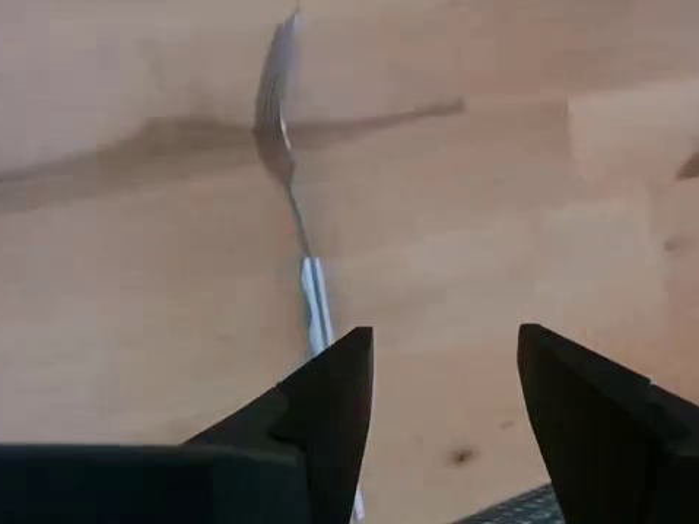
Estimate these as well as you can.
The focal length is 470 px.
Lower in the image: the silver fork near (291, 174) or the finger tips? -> The finger tips are lower in the image.
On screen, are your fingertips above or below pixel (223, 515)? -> The fingertips appear above pixel (223, 515) in the photo.
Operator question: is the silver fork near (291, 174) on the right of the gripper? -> Nope.
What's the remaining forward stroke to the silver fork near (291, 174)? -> The silver fork near (291, 174) lies ahead of the gripper tips, along the gripper axis, by 7.0 cm.
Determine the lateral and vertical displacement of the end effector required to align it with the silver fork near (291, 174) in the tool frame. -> To line the gripper up with the silver fork near (291, 174) in its own frame, it should move 5.0 cm to the left and 3.0 cm up.
